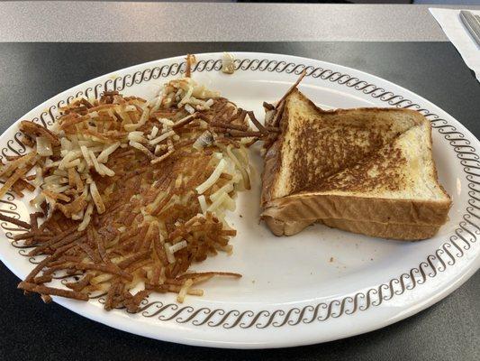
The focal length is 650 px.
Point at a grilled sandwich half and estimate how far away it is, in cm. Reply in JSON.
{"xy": [351, 171], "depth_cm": 40.7}
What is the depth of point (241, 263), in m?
0.376
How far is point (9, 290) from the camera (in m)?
0.365
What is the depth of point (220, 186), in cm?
40.2
